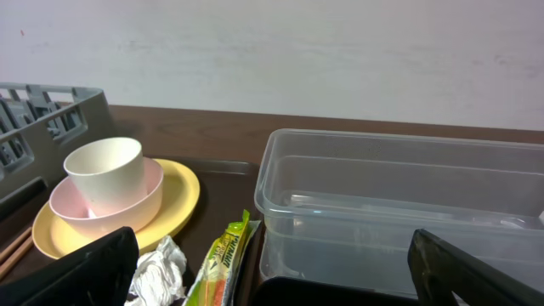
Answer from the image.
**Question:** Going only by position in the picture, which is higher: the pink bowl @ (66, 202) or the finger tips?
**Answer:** the pink bowl @ (66, 202)

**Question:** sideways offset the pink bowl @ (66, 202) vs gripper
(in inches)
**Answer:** left 8.8 in

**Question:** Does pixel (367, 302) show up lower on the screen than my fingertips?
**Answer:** yes

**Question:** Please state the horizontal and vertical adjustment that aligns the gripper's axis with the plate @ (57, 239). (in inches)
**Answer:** left 9.3 in / down 5.6 in

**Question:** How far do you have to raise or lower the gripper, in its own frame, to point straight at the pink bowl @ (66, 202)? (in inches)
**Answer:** down 4.1 in

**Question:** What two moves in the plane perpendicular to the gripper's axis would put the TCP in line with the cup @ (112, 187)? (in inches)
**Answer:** left 6.4 in / down 3.1 in

